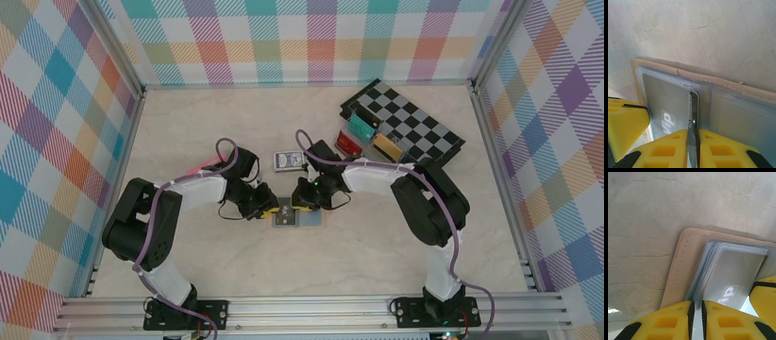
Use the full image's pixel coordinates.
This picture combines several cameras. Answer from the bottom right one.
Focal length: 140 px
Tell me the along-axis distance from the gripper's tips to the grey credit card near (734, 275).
1.6cm
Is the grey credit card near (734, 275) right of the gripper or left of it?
Right
